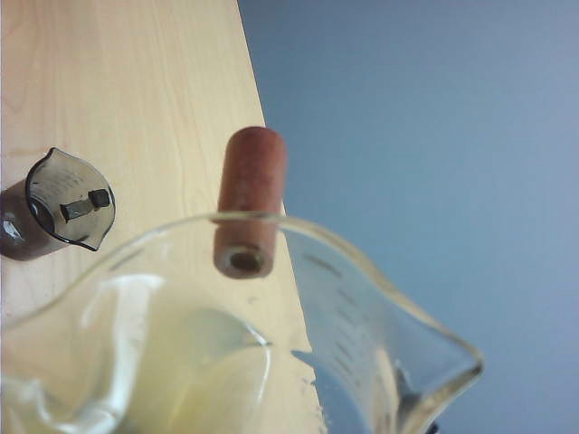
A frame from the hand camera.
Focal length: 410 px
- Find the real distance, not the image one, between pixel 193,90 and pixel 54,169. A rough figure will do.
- Approximately 0.28 m
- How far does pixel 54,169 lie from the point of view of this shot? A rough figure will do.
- Approximately 0.27 m
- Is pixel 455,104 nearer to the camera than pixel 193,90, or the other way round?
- Pixel 193,90
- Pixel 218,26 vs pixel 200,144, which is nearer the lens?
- Pixel 200,144
